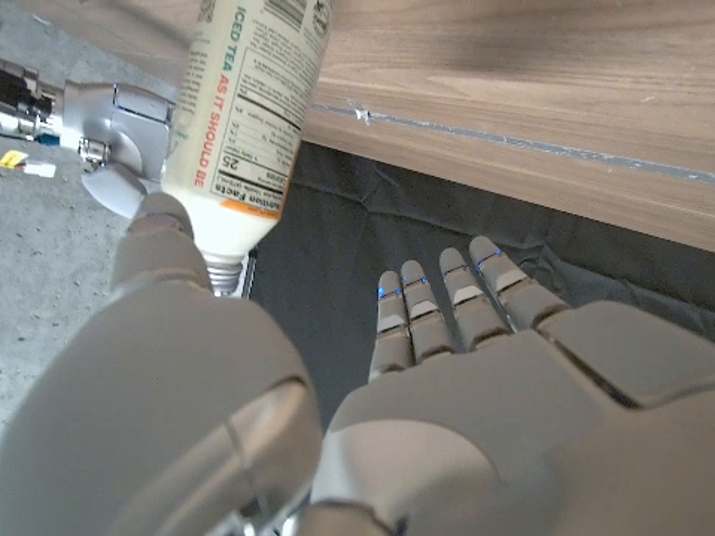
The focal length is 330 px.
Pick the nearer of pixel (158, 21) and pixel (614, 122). pixel (614, 122)
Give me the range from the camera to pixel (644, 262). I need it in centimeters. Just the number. 43.1
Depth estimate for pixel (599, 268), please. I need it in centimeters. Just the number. 46.1
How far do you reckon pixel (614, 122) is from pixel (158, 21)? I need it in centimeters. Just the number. 48.0
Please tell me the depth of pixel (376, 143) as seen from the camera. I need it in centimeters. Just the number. 58.1
